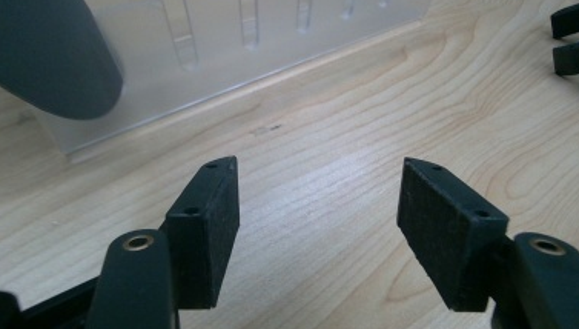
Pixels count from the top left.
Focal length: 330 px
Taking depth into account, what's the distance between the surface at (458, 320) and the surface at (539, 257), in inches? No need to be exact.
About 6in.
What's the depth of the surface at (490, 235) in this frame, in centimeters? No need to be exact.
Roughly 7cm.
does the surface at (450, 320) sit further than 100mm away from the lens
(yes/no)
yes
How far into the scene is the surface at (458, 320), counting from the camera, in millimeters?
About 191mm from the camera.
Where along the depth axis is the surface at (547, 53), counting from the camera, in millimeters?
348mm, roughly.
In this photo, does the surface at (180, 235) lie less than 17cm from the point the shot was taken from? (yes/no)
yes
